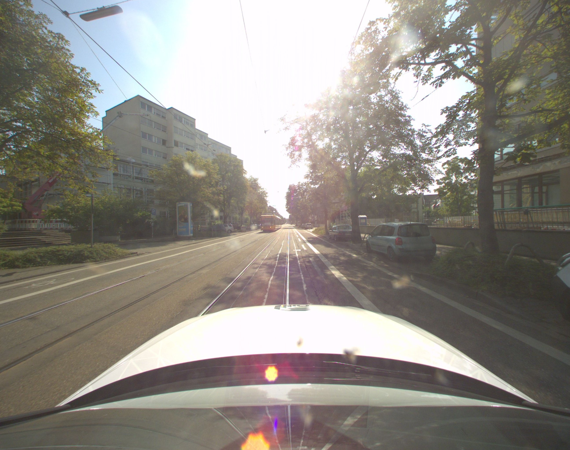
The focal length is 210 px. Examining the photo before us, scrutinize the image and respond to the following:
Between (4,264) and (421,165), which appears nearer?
(4,264)

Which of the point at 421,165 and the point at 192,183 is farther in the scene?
the point at 192,183

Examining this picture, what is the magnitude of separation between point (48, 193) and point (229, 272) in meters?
33.4

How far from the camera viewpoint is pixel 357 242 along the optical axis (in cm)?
1464

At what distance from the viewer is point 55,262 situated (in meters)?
8.67

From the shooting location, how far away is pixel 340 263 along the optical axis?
26.3 ft

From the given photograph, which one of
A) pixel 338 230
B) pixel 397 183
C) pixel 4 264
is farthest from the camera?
pixel 338 230

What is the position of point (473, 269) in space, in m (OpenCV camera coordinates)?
(4.26, 1.05, 4.94)

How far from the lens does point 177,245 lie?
16.5m

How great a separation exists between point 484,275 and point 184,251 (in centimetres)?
1280

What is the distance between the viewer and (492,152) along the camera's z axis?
15.8 feet

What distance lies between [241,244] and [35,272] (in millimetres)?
9967

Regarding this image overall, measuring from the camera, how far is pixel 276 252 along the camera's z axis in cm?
1068

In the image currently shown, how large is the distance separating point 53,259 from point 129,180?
30.3 m

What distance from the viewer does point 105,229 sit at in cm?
1977

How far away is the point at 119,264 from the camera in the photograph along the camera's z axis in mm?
8722

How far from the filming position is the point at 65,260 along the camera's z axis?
29.3 ft

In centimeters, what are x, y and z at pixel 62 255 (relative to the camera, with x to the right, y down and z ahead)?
(-952, 133, 896)

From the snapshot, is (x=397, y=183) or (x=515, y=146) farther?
(x=397, y=183)

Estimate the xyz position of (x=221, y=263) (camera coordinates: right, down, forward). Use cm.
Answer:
(-256, 149, 806)

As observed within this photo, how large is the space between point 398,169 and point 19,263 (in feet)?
58.2

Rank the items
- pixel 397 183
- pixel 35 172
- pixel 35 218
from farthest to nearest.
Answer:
pixel 35 218, pixel 397 183, pixel 35 172

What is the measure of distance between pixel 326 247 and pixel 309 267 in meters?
6.25
